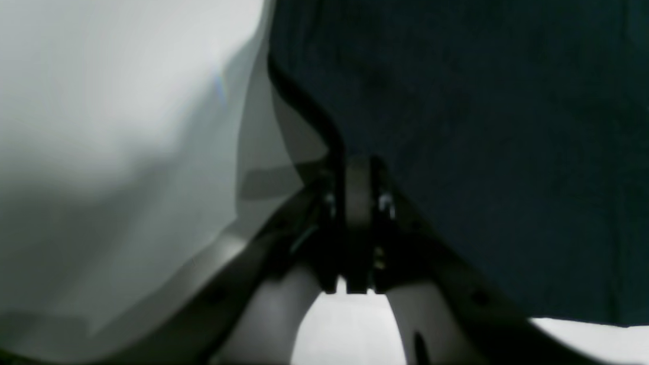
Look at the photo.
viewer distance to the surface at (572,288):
16 cm
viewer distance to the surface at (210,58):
15 cm
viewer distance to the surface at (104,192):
14 cm
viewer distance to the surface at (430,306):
7 cm
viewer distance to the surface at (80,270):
14 cm
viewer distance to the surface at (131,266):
14 cm
